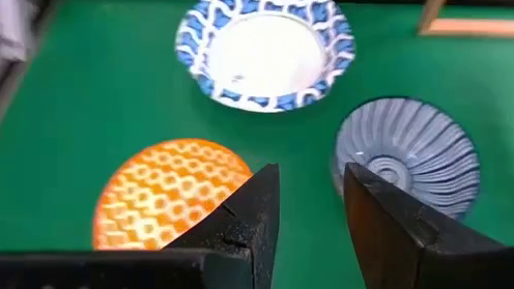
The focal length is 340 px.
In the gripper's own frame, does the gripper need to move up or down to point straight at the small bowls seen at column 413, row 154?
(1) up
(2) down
(2) down
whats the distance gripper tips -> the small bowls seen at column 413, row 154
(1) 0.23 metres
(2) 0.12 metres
(1) 0.23 metres
